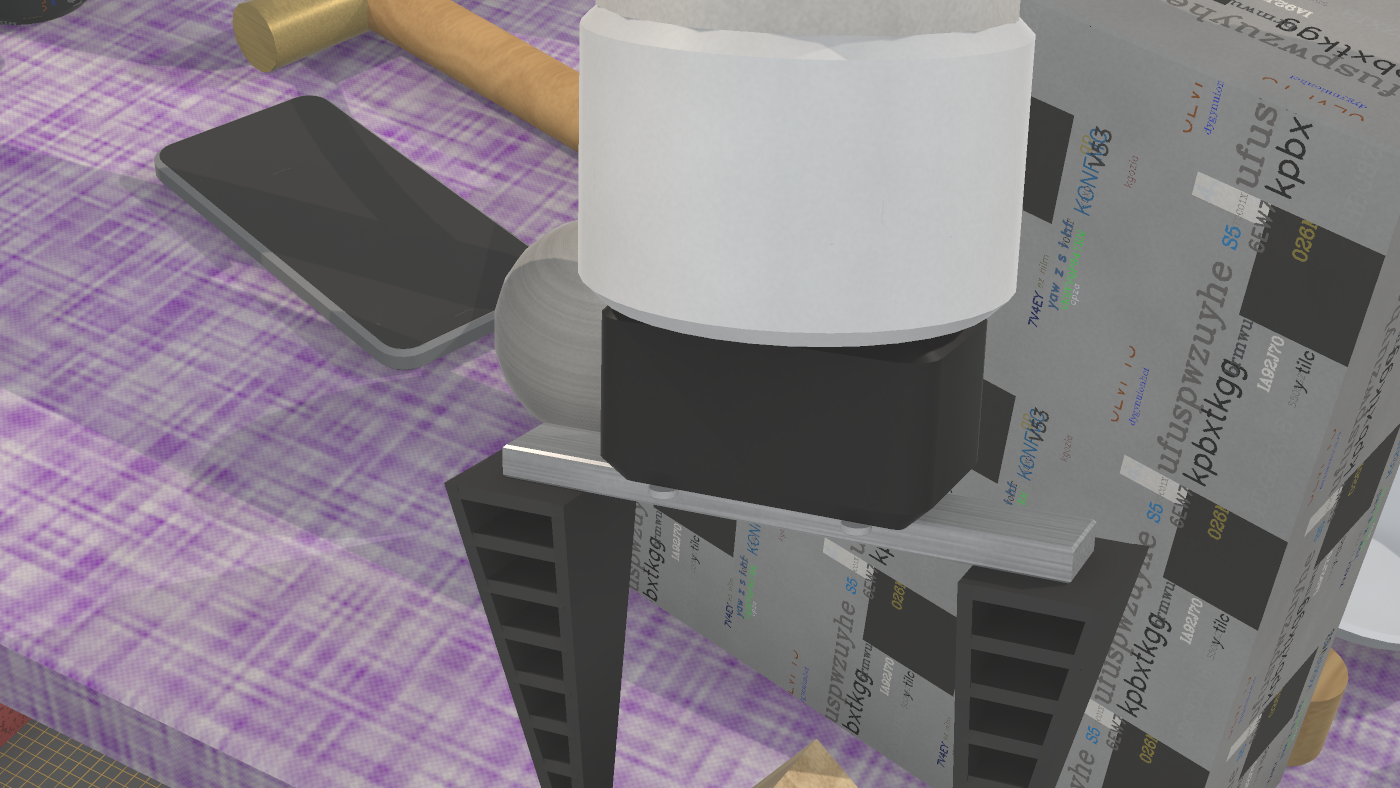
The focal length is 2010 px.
| estimated depth of the phone at [349, 227] (centimeters) | 67 |
| the point at [1210, 225] range from camera (centimeters) | 37 |
| distance the phone at [349, 227] to the point at [1210, 225] (centimeters) | 36 |
| measured depth of the point at [1325, 780] (centimeters) | 52 |
| relative depth the point at [1164, 755] wrt the point at [1268, 197] (centimeters) | 8 |
